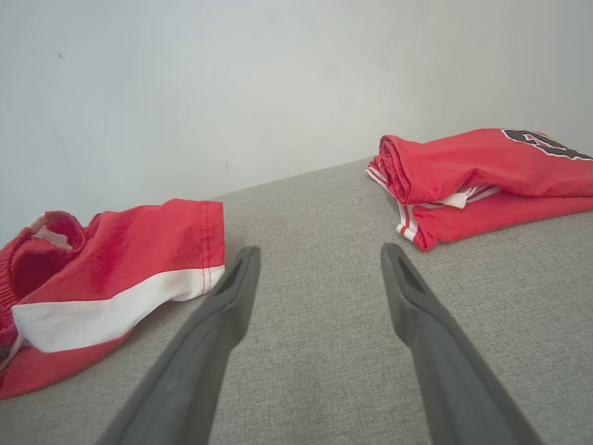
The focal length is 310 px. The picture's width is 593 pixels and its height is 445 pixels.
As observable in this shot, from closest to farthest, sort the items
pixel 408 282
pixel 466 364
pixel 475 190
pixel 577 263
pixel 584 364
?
pixel 466 364, pixel 408 282, pixel 584 364, pixel 577 263, pixel 475 190

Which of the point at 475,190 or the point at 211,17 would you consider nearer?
the point at 475,190

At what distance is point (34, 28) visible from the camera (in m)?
0.527

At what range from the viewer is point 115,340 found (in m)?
0.231

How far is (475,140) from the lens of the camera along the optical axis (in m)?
0.329

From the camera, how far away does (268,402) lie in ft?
0.553

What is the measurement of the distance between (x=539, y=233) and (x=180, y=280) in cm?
28.9

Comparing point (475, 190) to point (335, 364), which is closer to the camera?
point (335, 364)

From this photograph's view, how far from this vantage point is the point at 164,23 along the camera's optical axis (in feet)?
1.731

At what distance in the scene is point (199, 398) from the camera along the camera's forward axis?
0.063 meters

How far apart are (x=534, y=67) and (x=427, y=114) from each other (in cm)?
22.0

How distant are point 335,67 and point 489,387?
0.587 meters

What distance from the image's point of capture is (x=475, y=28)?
52.4cm

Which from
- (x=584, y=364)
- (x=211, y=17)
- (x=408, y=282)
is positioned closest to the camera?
(x=408, y=282)

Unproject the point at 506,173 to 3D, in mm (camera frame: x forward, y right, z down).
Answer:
(243, 179, -42)

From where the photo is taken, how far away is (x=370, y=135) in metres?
0.607

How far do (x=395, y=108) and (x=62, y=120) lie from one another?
604mm

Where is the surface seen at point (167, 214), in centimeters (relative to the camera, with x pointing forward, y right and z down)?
(28.2, -11.2, -0.7)

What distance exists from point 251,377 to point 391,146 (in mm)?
259

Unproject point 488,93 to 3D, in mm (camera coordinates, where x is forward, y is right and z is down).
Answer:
(571, 375, -253)

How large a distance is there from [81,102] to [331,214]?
0.521 metres

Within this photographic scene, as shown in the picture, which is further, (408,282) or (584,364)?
(584,364)

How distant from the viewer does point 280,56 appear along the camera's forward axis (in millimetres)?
548
